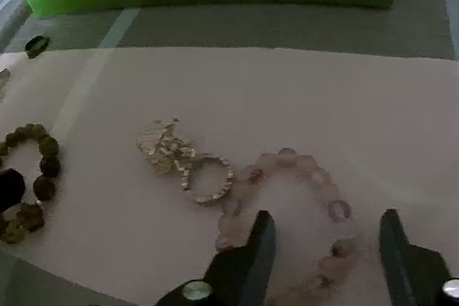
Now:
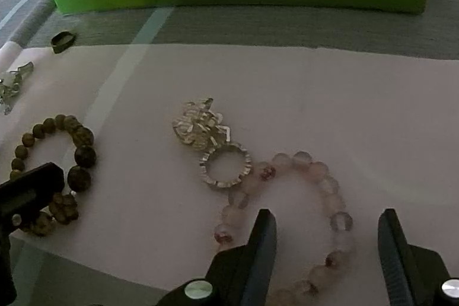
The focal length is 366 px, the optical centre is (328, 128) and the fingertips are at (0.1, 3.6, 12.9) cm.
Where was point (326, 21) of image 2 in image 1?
[283, 18]
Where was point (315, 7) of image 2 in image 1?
[282, 3]
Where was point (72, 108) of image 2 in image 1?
[41, 117]
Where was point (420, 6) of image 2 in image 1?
out of view
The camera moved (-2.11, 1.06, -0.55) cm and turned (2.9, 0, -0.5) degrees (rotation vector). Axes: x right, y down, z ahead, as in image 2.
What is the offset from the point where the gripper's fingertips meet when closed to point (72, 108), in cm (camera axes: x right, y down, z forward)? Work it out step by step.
Match in image 1: (41, 117)
Lens distortion: too large to triangulate
Depth by eye ≈ 16.7 cm
Right of the camera ≈ -14.2 cm
Down from the camera ≈ -1.1 cm
Offset = (right, down, depth) - fingertips = (-14.2, -1.1, 16.7) - (0.1, 3.6, 12.9) = (-14.3, -4.7, 3.8) cm
Is that point where the fingertips would close? no
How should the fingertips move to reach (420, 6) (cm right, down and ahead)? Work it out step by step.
Match in image 1: out of view, so can't triangulate
Depth by eye ≈ 20.4 cm
Right of the camera ≈ 5.4 cm
Down from the camera ≈ -7.3 cm
Offset = (right, down, depth) - fingertips = (5.4, -7.3, 20.4) - (0.1, 3.6, 12.9) = (5.3, -10.9, 7.5) cm
Is that point where the fingertips would close? no
